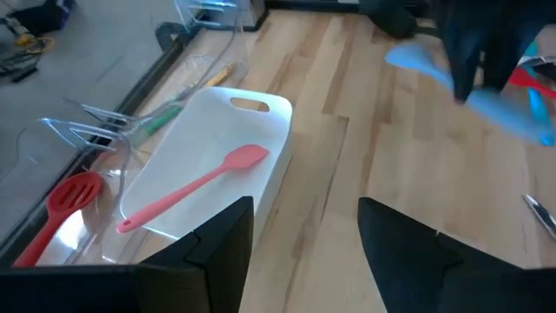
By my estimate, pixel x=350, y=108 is 42.7 cm from the camera.
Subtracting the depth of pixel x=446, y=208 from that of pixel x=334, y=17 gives 24.5 cm.
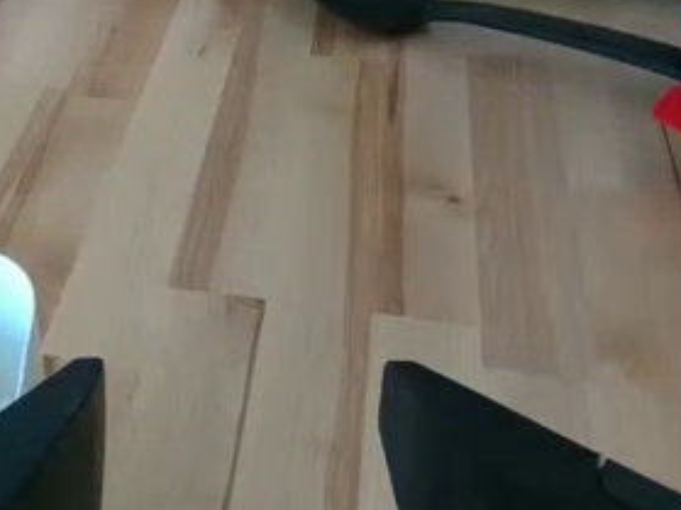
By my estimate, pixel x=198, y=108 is 42.1 cm from the camera.
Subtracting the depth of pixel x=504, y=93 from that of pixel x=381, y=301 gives -10.4 cm.
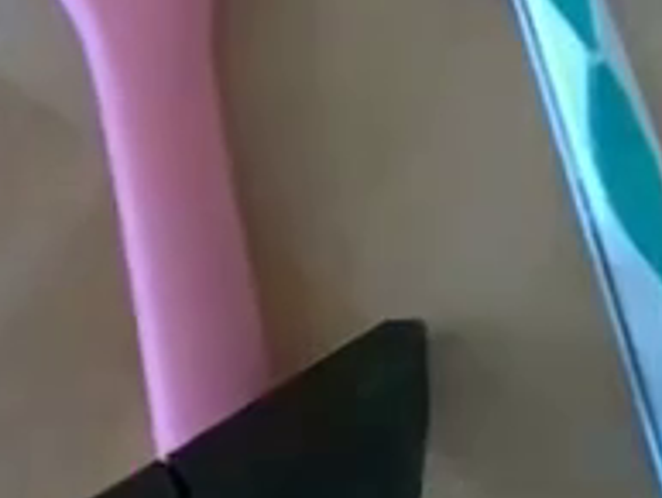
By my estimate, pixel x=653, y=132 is 8.9 cm from the camera.
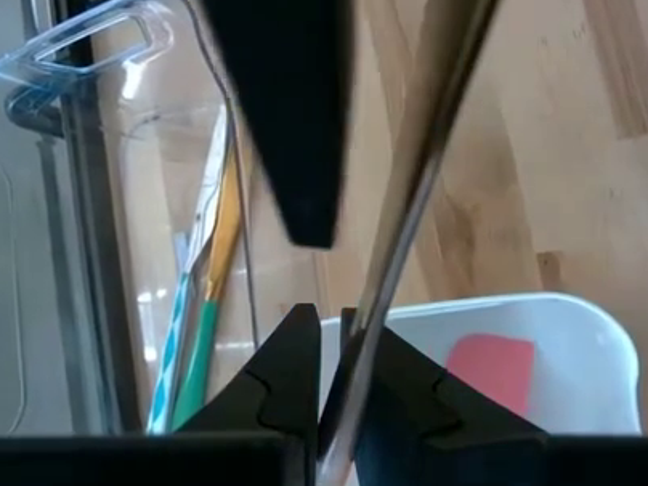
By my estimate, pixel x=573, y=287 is 25.0 cm from the camera.
